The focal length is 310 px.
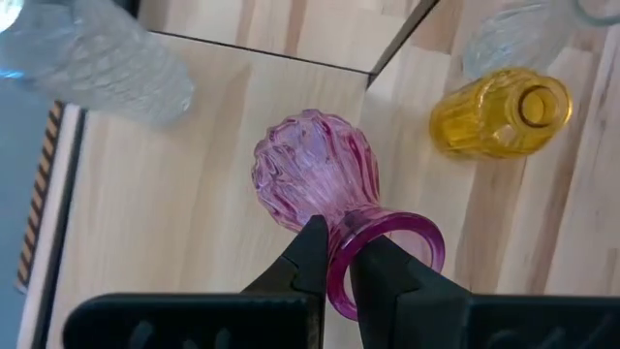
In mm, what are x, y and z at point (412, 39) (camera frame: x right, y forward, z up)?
(88, 274, 121)

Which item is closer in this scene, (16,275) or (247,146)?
(247,146)

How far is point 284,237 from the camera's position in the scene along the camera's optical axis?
232 millimetres

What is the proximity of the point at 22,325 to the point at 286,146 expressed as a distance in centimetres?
30.7

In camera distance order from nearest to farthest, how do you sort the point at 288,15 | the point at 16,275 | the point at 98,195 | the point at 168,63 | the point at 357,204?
the point at 357,204, the point at 168,63, the point at 98,195, the point at 288,15, the point at 16,275

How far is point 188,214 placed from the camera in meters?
0.229

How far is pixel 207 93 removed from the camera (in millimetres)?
226

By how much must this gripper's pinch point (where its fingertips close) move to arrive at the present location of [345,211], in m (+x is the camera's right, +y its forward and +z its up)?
(0.002, 0.000, 0.007)

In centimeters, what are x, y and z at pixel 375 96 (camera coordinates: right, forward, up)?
(5.6, 27.5, 7.1)

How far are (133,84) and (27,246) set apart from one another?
1.354 m

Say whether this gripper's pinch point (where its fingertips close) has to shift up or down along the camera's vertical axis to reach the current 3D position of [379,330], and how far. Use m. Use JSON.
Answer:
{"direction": "down", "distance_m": 0.017}

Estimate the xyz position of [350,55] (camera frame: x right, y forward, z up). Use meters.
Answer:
(0.033, 0.273, 0.106)

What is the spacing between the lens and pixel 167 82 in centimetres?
19.5

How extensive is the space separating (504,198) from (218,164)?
248mm

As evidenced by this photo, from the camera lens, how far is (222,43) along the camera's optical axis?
0.883 feet

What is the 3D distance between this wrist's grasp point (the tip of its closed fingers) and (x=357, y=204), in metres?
0.012

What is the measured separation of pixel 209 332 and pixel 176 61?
216 mm

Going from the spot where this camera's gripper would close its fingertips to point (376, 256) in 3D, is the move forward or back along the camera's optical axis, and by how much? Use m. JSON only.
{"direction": "back", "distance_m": 0.032}

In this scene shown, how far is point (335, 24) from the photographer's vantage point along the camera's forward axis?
27.2 cm

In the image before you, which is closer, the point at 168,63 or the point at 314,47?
the point at 168,63

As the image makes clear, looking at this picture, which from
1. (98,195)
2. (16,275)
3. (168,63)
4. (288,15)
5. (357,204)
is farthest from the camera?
(16,275)

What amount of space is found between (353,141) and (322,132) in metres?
0.013

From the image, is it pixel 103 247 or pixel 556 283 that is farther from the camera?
pixel 556 283

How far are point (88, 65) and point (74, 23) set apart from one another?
1.8 cm

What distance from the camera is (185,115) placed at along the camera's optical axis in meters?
0.226

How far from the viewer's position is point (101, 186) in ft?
0.740

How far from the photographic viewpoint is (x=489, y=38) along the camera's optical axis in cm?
26.4
